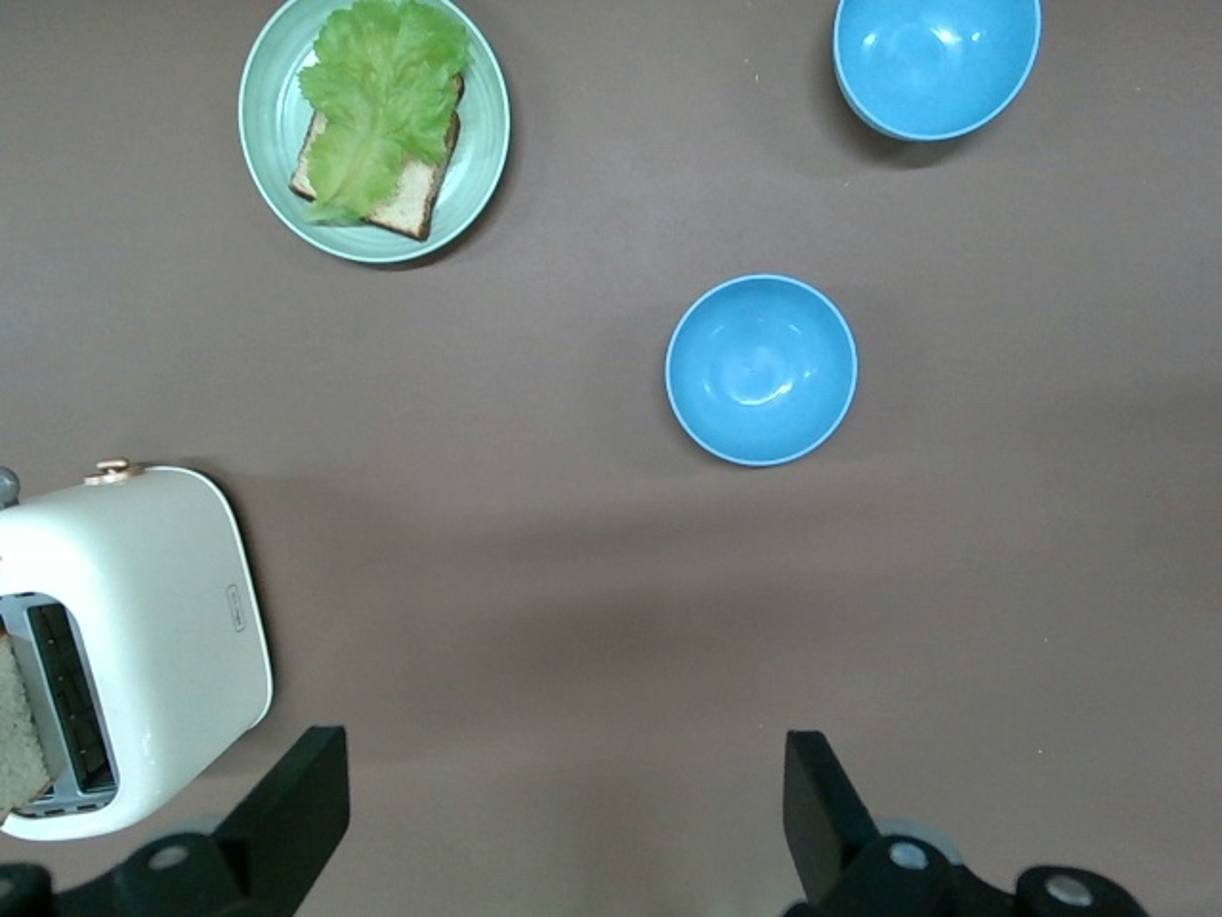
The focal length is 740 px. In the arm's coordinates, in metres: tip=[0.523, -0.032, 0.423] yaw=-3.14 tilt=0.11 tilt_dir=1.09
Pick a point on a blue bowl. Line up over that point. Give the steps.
Blue bowl: at (760, 358)
Where the gripper would land: (632, 443)
Offset right in the image ≈ 0.098 m
Offset up in the image ≈ 0.065 m
Image right, in the arm's axes = (cos(yaw), sin(yaw)) = (cos(-3.14), sin(-3.14)) = (-1.000, -0.002)
Image up, in the arm's axes = (-sin(yaw), cos(yaw)) = (0.002, -1.000)
Move = offset right × image right + offset up × image up = 0.098 × (-1.000, -0.002) + 0.065 × (0.002, -1.000) = (-0.098, -0.065) m
Target = tip + move = (0.523, -0.032) + (-0.098, -0.065) = (0.425, -0.097) m
Distance to move = √((-0.098)² + (-0.065)²) = 0.118 m
Lined up before the move (within 0.02 m)? 0.118 ≥ 0.02, so no
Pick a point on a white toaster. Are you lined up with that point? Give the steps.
White toaster: at (128, 610)
Where the gripper would land: (632, 443)
Offset right in the image ≈ -0.312 m
Offset up in the image ≈ -0.078 m
Image right, in the arm's axes = (cos(yaw), sin(yaw)) = (cos(-3.14), sin(-3.14)) = (-1.000, -0.002)
Image up, in the arm's axes = (-sin(yaw), cos(yaw)) = (0.002, -1.000)
Move = offset right × image right + offset up × image up = -0.312 × (-1.000, -0.002) + (-0.078) × (0.002, -1.000) = (0.312, 0.079) m
Target = tip + move = (0.523, -0.032) + (0.312, 0.079) = (0.835, 0.047) m
Distance to move = √(0.312² + 0.079²) = 0.322 m
Lined up (within 0.02 m)? 0.322 ≥ 0.02, so no
